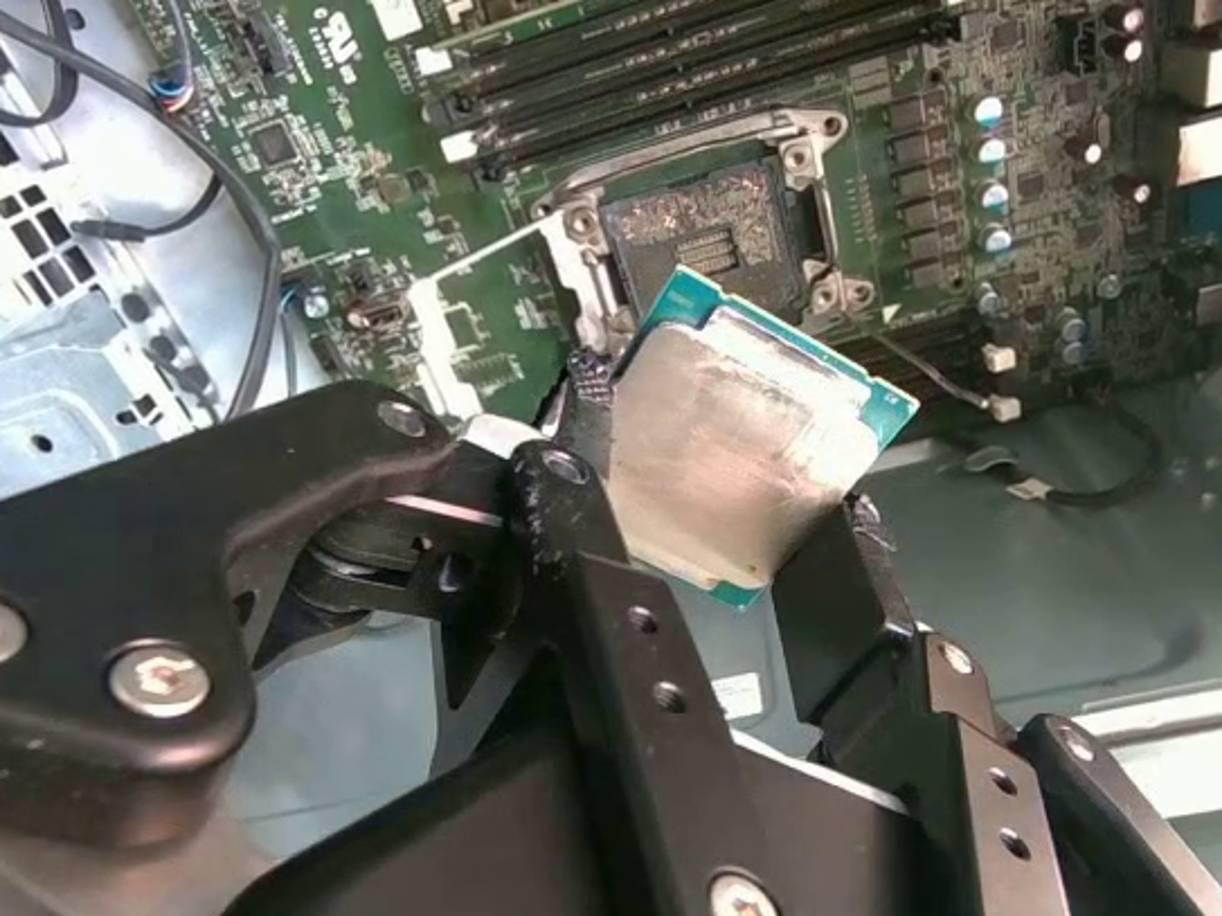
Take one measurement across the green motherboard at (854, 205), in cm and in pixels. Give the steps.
Physical span ≈ 29.2 cm
Opposite edges: (268, 205), (1171, 205)
Span in the image = 1171 − 268 = 903 px
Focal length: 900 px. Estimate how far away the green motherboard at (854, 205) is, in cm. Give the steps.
Distance = focal length × physical span ÷ span in the image = 900 × 29.2 ÷ 903 = 29.1 cm
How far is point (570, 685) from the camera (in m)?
0.083
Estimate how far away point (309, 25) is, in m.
0.259
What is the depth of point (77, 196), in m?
0.298
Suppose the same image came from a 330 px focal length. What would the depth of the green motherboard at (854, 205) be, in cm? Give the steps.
Distance = focal length × physical span ÷ span in the image = 330 × 29.2 ÷ 903 = 10.7 cm
